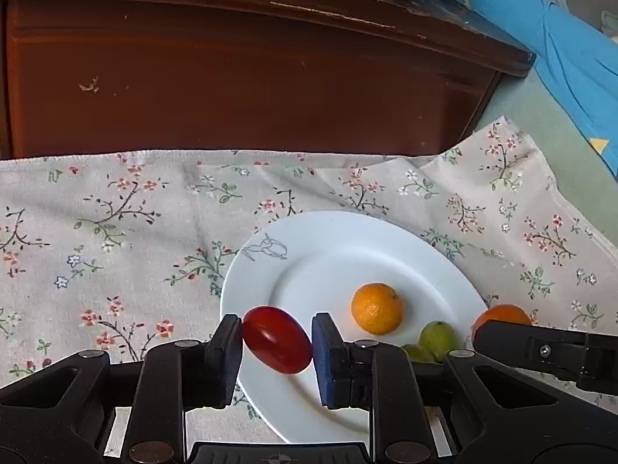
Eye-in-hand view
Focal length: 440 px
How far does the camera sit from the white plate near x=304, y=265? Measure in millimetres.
297 millimetres.

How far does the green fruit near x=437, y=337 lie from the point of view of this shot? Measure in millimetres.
257 millimetres, roughly.

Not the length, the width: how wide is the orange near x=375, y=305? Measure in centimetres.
Just about 3.1 centimetres.

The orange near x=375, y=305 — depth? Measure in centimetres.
It's 26.2 centimetres away.

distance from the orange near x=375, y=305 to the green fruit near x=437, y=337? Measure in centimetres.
4.6 centimetres or so.

